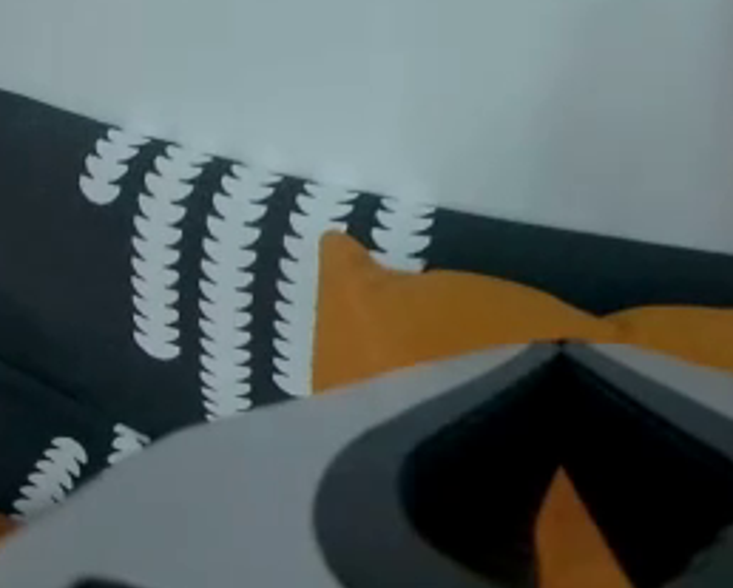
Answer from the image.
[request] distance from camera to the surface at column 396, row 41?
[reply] 0.271 metres
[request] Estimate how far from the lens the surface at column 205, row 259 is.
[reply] 0.358 metres
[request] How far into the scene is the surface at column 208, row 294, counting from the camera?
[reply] 0.369 metres
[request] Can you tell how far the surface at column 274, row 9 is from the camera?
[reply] 0.279 metres
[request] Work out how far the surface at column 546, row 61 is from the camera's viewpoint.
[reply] 0.251 metres
